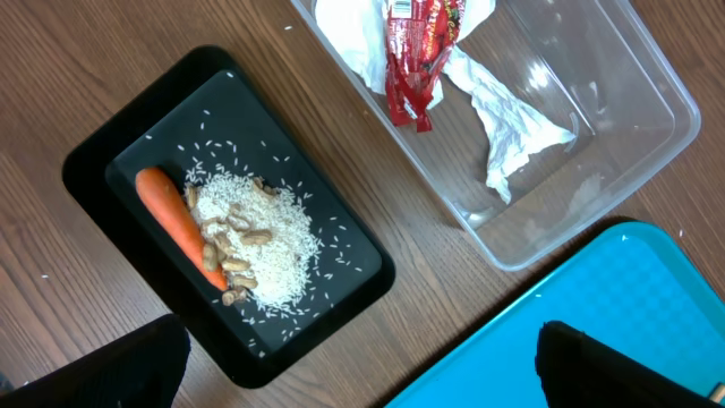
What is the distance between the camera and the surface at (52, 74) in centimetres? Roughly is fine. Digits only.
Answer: 35
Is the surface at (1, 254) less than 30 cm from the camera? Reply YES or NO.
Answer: NO
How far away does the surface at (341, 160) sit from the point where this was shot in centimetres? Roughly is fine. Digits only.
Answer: 36
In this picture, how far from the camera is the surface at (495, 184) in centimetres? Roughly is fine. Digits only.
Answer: 34
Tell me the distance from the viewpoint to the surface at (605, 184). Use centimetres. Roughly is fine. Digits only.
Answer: 29
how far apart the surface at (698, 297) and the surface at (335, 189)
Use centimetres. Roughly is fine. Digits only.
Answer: 38
